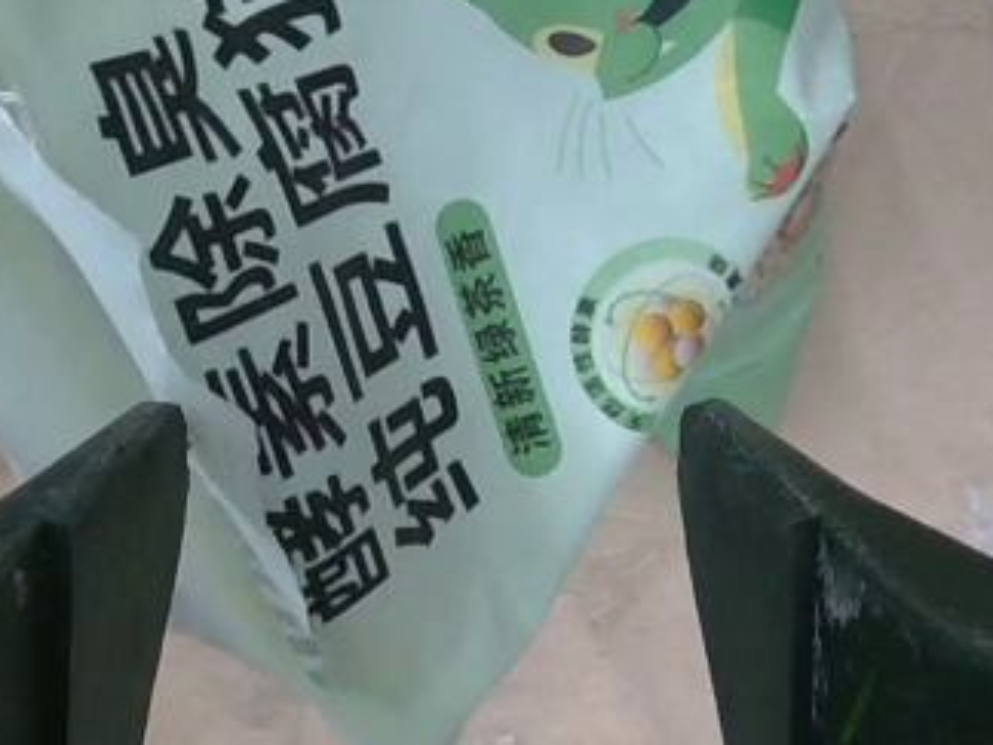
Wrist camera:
how far in front of the tool tip is the bag at <369, 118>, along the approach
Round it.
3 inches
Side of the bag at <369, 118> with respect to the end effector: left or right?
left
